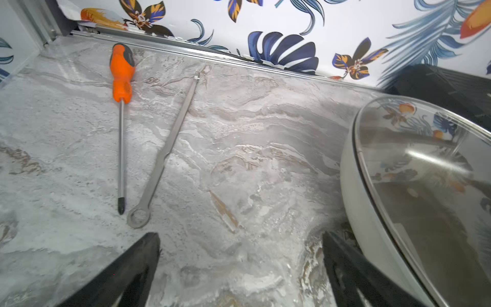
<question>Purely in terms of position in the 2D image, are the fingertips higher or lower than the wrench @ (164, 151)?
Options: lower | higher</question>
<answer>lower</answer>
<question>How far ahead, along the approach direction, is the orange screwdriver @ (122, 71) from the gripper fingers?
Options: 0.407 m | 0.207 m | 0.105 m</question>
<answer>0.207 m</answer>
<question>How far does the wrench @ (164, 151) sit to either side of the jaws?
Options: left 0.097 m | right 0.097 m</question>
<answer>left 0.097 m</answer>
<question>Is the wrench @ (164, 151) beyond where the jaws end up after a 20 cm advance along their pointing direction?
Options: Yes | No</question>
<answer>No</answer>
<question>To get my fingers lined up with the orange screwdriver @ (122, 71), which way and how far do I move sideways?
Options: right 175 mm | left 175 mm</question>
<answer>left 175 mm</answer>
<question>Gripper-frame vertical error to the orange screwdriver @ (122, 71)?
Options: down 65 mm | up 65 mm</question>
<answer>up 65 mm</answer>
